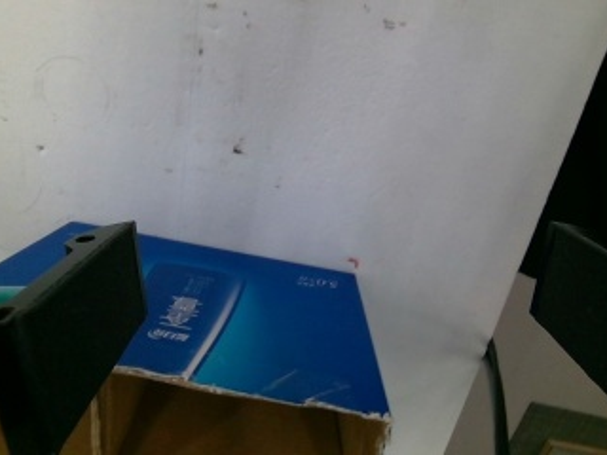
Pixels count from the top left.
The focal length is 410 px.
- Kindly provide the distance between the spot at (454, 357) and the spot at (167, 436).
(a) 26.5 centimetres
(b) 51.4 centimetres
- (a)
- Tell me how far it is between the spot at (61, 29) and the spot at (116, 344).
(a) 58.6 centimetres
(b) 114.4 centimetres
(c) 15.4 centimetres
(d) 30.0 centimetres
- (d)
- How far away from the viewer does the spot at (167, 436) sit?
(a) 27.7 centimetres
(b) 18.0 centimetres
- (a)
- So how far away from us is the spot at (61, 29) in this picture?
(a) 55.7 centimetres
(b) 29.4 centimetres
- (b)
